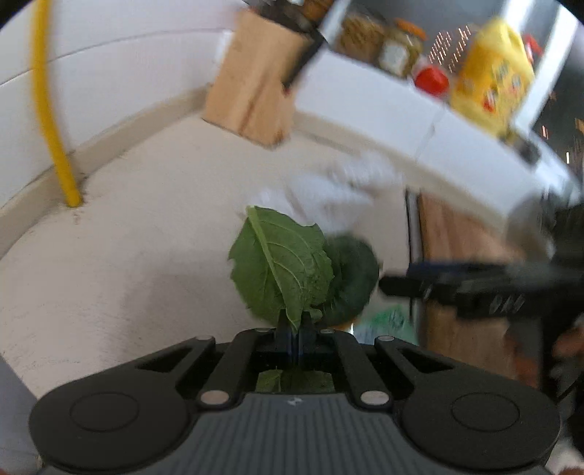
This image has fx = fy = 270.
**Question:** Would point x=410, y=65 be more than 60 centimeters from the camera in this shot?
[1] Yes [2] No
**Answer:** [2] No

**Question:** what is distance of point x=151, y=433 to the camera
[1] 2.9 centimeters [2] 2.1 centimeters [3] 1.4 centimeters [4] 4.1 centimeters
**Answer:** [4] 4.1 centimeters

**Question:** Checking: how far is point x=151, y=433 from point x=432, y=106?
[1] 55.4 centimeters [2] 31.5 centimeters
**Answer:** [1] 55.4 centimeters

**Question:** Give the depth of point x=369, y=142 relative to the camera.
[1] 80.3 centimeters [2] 135.3 centimeters [3] 47.7 centimeters
**Answer:** [3] 47.7 centimeters

**Question:** Roughly how far is point x=141, y=124 from point x=107, y=362 in the actual scene?
[1] 74.9 centimeters [2] 35.1 centimeters [3] 16.4 centimeters
**Answer:** [2] 35.1 centimeters

**Question:** Point x=432, y=106 or point x=107, y=362, which one's closer?
[1] point x=107, y=362 [2] point x=432, y=106
**Answer:** [1] point x=107, y=362

